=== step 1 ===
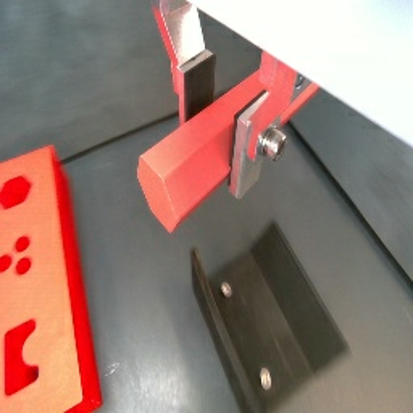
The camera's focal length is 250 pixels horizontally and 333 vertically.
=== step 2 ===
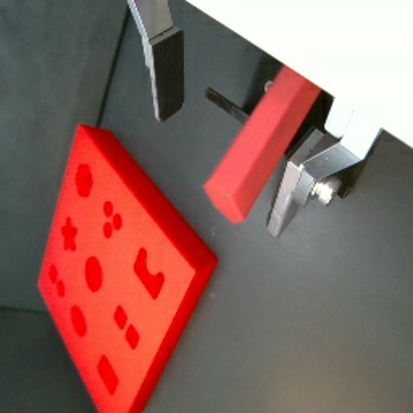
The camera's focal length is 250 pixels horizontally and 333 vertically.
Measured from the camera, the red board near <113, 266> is 31.6 cm away.
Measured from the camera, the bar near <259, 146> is 16.2 cm away.
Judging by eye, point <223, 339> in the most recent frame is 29.4 cm from the camera.
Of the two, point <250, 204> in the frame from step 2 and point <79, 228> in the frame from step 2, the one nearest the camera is point <250, 204> in the frame from step 2.
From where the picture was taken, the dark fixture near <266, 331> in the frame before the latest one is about 26.3 cm away.
